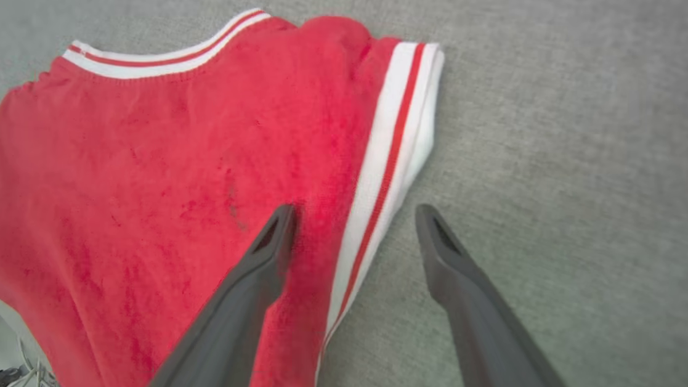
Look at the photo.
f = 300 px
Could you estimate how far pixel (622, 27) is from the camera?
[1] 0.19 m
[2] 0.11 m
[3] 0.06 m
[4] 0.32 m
2
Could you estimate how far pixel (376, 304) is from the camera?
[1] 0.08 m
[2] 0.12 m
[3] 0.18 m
2
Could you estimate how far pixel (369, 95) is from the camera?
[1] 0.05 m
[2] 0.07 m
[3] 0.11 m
3
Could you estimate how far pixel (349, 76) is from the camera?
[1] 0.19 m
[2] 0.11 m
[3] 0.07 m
2
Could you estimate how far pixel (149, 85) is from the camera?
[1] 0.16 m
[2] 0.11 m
1
